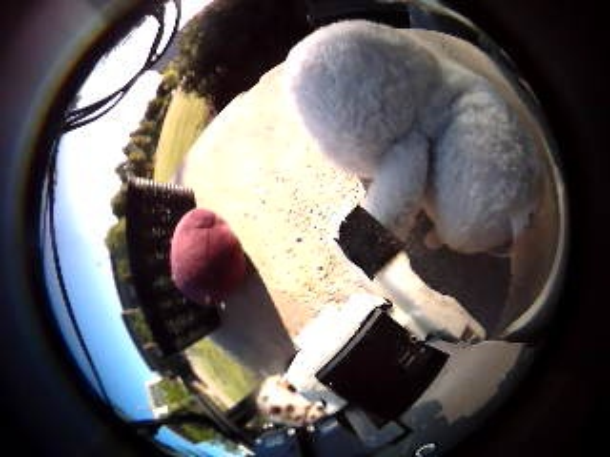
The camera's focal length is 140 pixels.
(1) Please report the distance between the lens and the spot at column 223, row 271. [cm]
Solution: around 12.1 cm
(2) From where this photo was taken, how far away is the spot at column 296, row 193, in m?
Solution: around 0.128 m
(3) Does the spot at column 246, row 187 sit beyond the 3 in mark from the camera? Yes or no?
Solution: yes
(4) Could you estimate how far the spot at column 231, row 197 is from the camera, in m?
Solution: around 0.181 m
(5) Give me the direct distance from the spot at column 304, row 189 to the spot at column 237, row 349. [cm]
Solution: around 37.3 cm
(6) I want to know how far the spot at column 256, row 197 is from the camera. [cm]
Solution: around 15.5 cm
